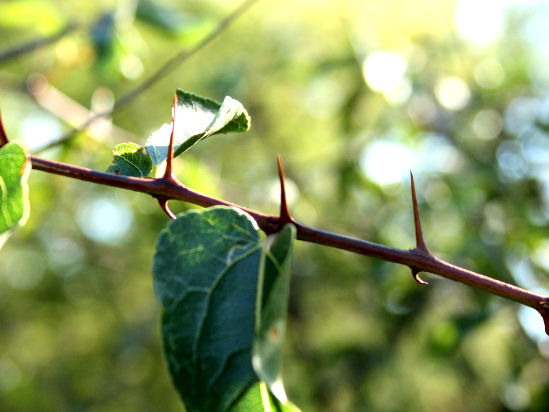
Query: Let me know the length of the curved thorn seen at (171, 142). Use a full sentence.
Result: Lengthwise, the curved thorn seen at (171, 142) comes in at around 1.6 cm.
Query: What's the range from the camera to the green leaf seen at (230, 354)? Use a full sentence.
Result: From the lens, the green leaf seen at (230, 354) is about 9.1 cm away.
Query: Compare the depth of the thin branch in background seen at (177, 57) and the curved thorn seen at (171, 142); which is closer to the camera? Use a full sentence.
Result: The thin branch in background seen at (177, 57) and the curved thorn seen at (171, 142) differ in depth, and the closer of them is the curved thorn.
